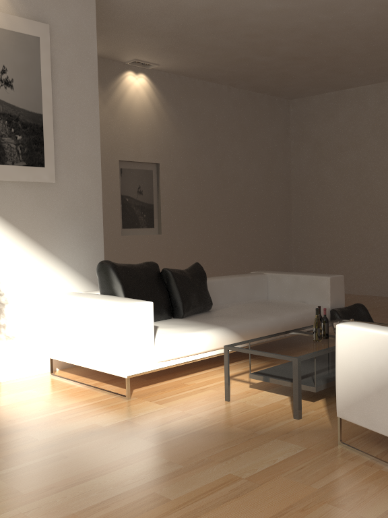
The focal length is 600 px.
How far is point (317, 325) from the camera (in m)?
4.62
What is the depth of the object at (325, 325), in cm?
473.9
